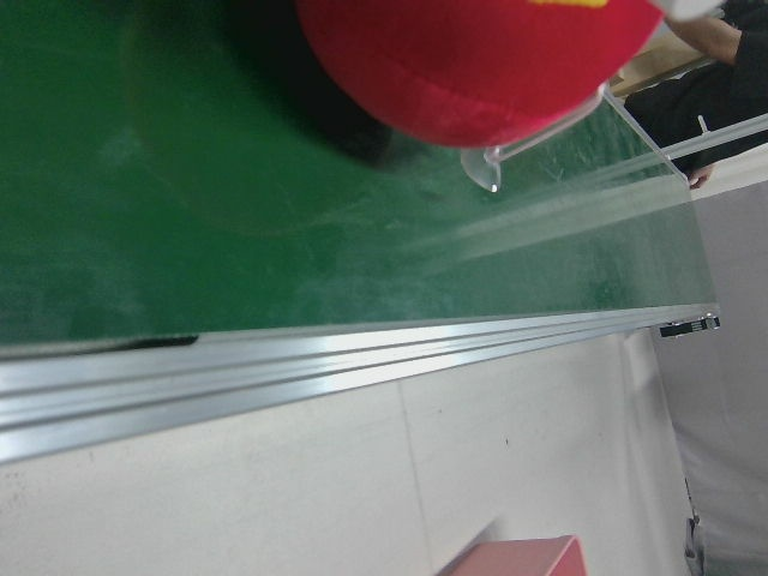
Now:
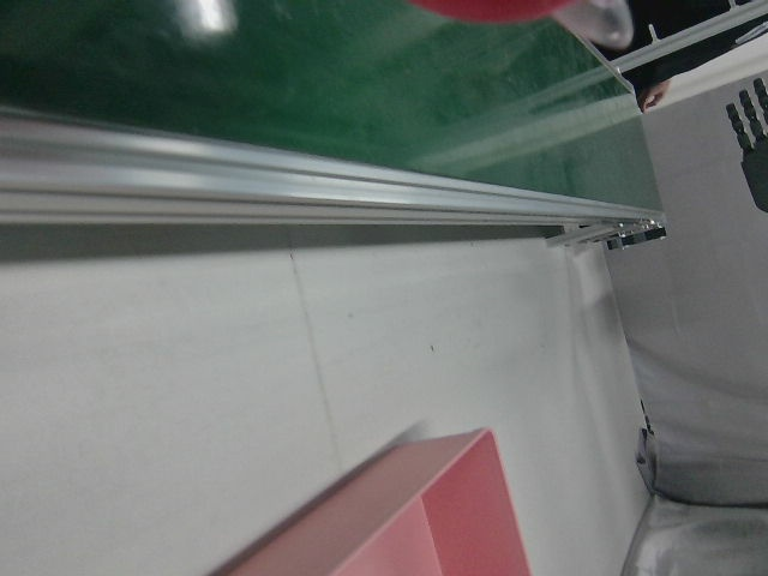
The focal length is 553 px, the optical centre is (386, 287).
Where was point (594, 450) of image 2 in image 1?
[646, 543]
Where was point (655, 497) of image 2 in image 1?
out of view
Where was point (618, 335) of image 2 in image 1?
[665, 419]
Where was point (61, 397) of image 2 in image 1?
[216, 504]
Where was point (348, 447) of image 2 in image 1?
[438, 545]
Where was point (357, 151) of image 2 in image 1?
[522, 306]
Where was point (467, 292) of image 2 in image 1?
[535, 382]
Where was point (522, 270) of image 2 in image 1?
[581, 357]
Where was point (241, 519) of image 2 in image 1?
out of view
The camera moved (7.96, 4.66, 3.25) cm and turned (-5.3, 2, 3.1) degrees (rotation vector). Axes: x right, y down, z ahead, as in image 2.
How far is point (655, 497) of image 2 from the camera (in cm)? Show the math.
In image 1: out of view, so can't triangulate
Estimated depth ≈ 141.8 cm
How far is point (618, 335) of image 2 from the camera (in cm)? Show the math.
In image 1: (665, 419)
Lens distortion: small
With the camera's turn undone = (665, 419) rotated by (5.3, -2, -3.1) degrees = (642, 350)
Parallax in x = 642 − 618 = 24 px
Pixels from centre = 642 − 386 = 256 px
Depth = (focal length × move right − pixels from centre × move ahead) ÷ parallax = (553 × 7.96 − 256 × 3.25) ÷ 24 = (4401.88 − 832) ÷ 24 = 3569.88 ÷ 24 = 148.7 cm
